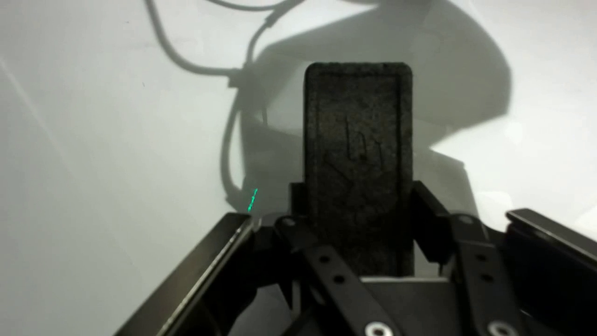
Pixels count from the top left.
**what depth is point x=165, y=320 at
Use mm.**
79 mm.

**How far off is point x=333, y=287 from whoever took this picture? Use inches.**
3.3 in.

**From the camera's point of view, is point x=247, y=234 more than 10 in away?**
No.

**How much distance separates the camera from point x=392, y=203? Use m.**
0.158 m.

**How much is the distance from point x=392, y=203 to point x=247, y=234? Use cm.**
7.5 cm.

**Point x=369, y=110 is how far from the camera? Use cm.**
16.2 cm.

